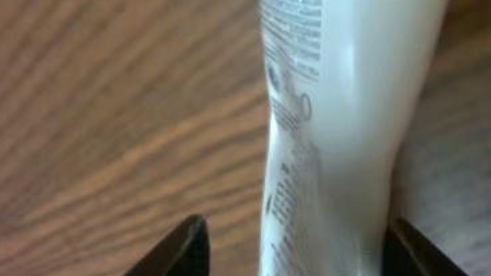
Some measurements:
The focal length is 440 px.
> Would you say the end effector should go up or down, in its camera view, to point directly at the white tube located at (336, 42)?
The gripper should go up.
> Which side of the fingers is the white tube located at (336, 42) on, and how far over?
I'd say 1.0cm to the right.
